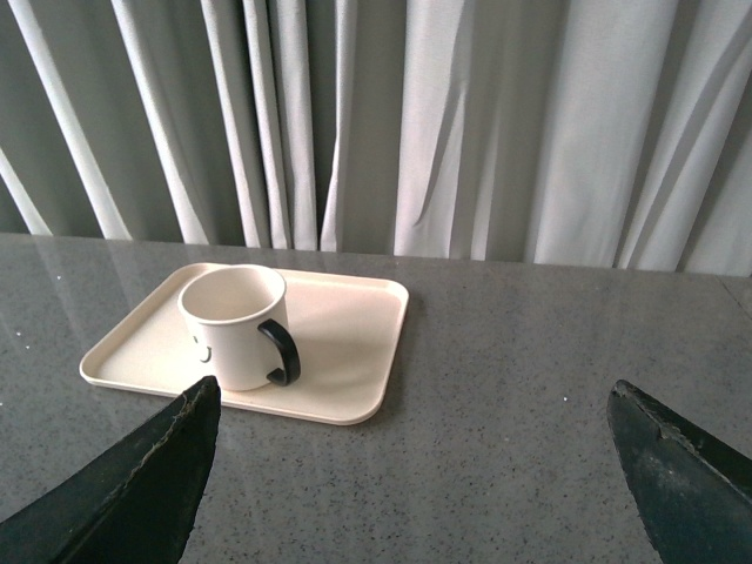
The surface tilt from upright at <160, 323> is 90 degrees.
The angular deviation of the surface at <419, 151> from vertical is 6 degrees.
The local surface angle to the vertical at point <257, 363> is 6 degrees.
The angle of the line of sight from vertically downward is 58 degrees.
